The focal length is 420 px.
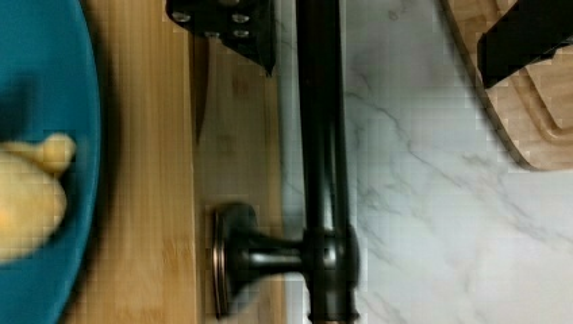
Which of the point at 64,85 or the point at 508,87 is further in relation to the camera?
the point at 508,87

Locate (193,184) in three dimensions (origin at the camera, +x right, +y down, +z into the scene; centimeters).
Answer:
(-3.9, 1.1, 16.6)

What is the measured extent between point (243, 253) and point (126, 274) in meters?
0.050

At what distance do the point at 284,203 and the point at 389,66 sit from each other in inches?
4.56

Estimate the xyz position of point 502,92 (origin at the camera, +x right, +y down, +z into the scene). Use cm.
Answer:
(12.0, -3.7, 24.1)

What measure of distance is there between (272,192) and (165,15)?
0.432 feet

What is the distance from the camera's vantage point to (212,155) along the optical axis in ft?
0.631

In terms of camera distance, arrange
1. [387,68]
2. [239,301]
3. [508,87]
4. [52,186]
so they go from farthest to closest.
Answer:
[387,68] > [508,87] > [239,301] > [52,186]

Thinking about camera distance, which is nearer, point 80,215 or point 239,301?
point 80,215

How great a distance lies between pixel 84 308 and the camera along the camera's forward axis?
0.567 ft

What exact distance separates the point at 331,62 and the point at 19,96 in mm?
138

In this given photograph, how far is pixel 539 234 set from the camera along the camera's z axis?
24.8cm

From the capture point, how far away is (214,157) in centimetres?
19.3

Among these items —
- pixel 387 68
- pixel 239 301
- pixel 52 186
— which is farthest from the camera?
pixel 387 68

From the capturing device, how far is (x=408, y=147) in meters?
0.270

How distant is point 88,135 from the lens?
0.155 meters

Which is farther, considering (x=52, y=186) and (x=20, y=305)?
(x=20, y=305)

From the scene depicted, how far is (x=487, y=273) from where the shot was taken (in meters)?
0.255

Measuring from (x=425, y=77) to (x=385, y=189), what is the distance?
0.252 ft

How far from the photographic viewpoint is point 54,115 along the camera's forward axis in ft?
0.562

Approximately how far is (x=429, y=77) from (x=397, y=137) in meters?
0.043

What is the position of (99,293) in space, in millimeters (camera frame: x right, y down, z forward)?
(-79, 56, 172)

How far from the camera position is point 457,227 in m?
0.260
